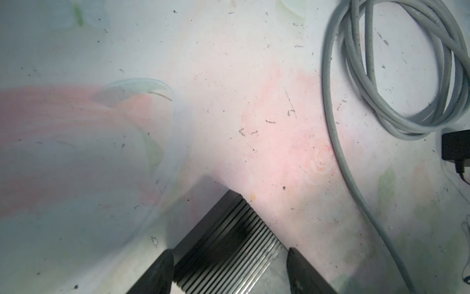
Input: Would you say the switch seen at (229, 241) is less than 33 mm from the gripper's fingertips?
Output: Yes.
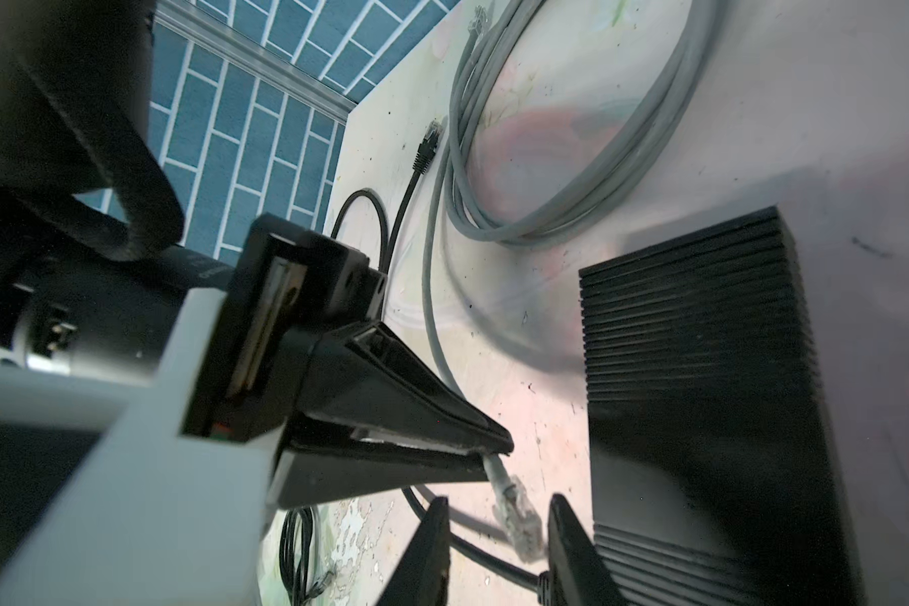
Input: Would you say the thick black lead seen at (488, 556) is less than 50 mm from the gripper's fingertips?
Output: No.
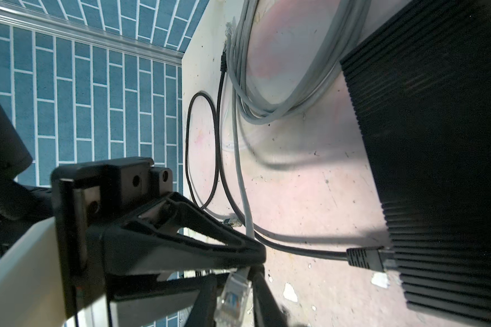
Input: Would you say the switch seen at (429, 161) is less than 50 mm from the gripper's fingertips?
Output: No.
